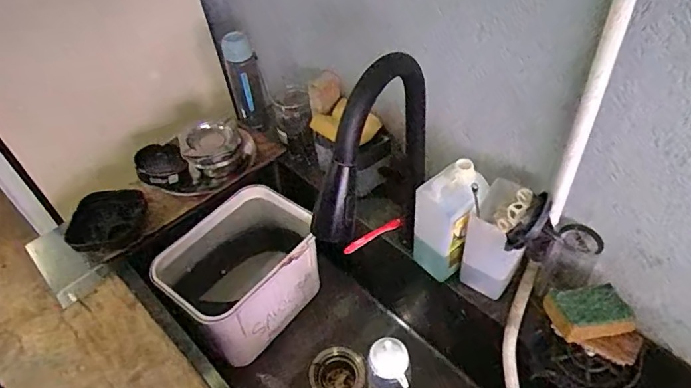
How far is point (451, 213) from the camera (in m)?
0.738
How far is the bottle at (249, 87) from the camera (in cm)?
107.6
